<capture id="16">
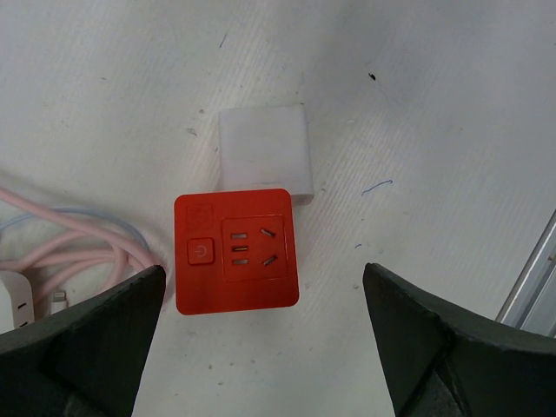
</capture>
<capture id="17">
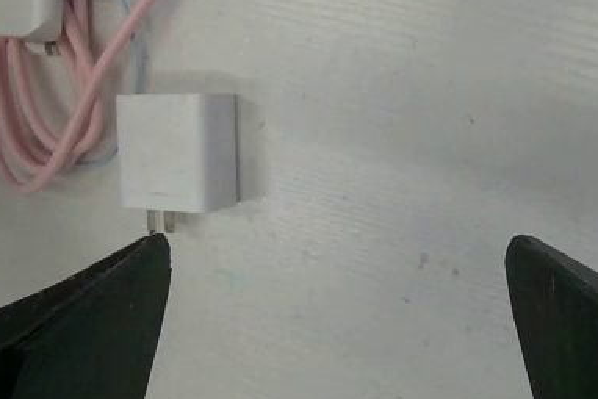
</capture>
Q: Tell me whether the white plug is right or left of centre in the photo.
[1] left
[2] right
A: 1
